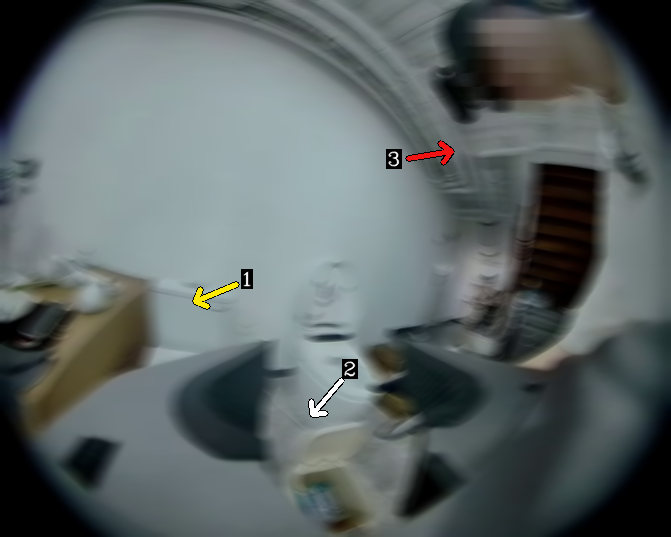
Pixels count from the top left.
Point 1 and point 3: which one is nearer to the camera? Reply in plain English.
Of the two, point 1 and point 3, the one nearest the camera is point 1.
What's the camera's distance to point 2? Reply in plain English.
Point 2 is at a depth of 0.73 m.
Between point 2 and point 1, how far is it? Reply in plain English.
A straight line from point 1 to point 2 would be 0.88 m long.
